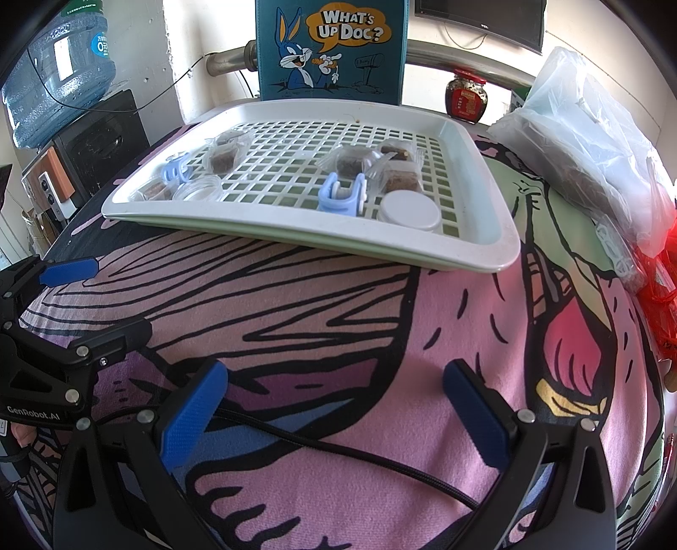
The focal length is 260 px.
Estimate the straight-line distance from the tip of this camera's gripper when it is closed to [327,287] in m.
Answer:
0.037

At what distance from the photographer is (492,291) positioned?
0.448 feet

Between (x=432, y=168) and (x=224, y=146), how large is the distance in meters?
0.188

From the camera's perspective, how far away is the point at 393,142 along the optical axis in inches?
7.40

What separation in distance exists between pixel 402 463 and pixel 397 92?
0.463 metres

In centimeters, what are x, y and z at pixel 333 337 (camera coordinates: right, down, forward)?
(-0.1, 2.5, 12.3)

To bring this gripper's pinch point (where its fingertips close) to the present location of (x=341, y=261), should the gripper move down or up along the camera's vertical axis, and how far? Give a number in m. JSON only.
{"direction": "up", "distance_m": 0.051}

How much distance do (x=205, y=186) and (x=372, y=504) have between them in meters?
0.235

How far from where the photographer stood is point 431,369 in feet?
0.367

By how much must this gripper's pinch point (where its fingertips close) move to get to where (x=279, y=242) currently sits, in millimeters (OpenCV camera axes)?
(-37, -64, 32)

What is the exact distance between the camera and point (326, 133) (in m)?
0.250

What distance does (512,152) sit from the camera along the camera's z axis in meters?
0.273

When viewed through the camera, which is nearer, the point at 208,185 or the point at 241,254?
the point at 241,254

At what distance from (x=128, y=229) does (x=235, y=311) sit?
161 millimetres

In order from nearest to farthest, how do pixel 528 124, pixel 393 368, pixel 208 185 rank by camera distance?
pixel 393 368 < pixel 208 185 < pixel 528 124

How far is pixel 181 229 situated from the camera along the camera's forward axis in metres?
0.173

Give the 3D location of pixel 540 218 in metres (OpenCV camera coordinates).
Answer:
(0.195, -0.064, 0.184)

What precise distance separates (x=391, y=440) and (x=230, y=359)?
3.26 inches

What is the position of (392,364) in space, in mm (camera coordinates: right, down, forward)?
(27, 37, 114)

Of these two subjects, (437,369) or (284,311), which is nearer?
(437,369)

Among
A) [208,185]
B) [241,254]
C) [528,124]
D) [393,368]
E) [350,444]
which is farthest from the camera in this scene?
[528,124]

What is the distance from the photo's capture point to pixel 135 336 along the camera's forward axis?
105mm

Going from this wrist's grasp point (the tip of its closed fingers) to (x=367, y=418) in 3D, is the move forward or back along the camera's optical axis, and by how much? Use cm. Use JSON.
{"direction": "back", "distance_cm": 3.0}

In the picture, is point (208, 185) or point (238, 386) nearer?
point (238, 386)

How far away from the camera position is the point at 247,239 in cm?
16.4

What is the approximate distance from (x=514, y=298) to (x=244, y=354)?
158 millimetres

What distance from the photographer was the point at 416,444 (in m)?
0.091
